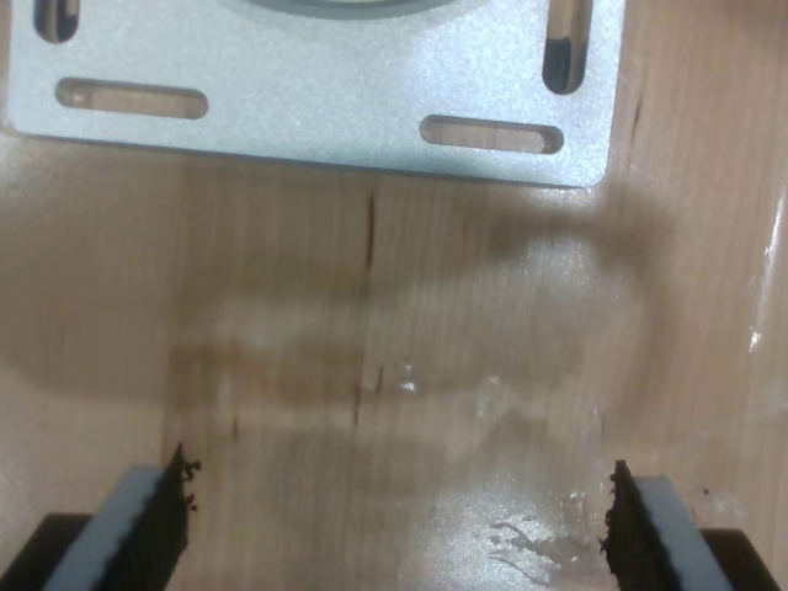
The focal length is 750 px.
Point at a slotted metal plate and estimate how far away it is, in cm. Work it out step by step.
Pixel: (321, 86)
Edges: (9, 92), (615, 92)
Size in the image = 615 - 9 = 606 px
True size ~ 11.8 cm
Distance from the camera = focal length * true size / size in the image = 750 * 11.8 / 606 = 14.6 cm
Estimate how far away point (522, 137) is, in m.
0.155
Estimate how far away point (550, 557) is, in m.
0.176
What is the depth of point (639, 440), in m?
0.171
